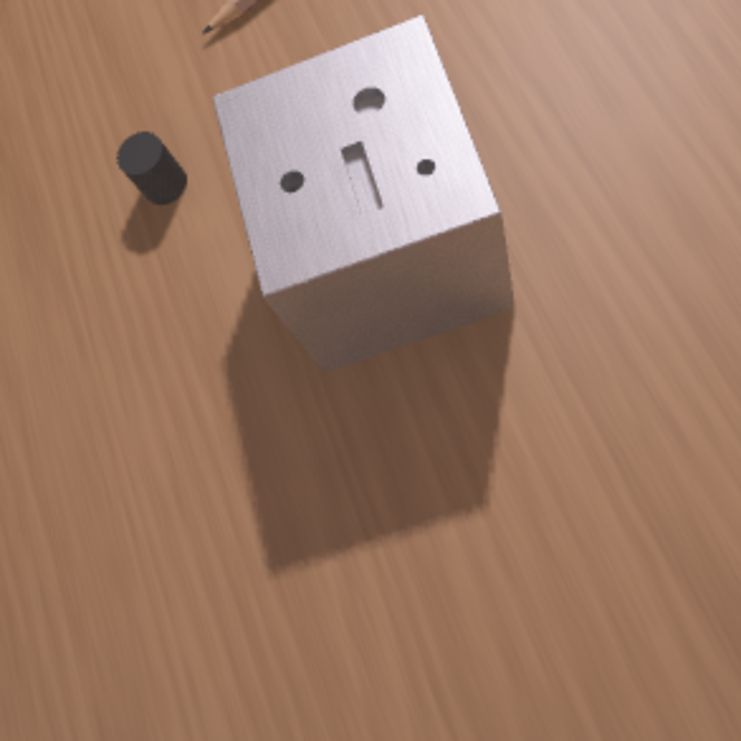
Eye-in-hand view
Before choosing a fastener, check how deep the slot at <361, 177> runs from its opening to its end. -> approximately 4 millimetres
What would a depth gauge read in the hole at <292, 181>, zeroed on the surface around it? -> approximately 9 millimetres
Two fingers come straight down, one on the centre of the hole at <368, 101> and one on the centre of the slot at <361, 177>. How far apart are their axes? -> approximately 27 millimetres
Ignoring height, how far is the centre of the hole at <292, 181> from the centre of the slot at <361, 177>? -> approximately 22 millimetres
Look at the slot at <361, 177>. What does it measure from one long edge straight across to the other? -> approximately 7 millimetres
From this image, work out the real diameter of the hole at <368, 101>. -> approximately 11 millimetres
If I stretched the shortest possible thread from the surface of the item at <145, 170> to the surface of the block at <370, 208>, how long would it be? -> approximately 43 millimetres
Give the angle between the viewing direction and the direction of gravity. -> approximately 21 deg
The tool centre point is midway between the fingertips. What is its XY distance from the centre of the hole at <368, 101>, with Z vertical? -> approximately 157 millimetres
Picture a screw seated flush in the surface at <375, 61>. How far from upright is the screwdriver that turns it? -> approximately 0 deg
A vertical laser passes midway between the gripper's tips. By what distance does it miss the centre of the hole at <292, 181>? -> approximately 138 millimetres
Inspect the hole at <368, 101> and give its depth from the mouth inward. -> approximately 5 millimetres
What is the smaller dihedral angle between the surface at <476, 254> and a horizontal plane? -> approximately 90 deg
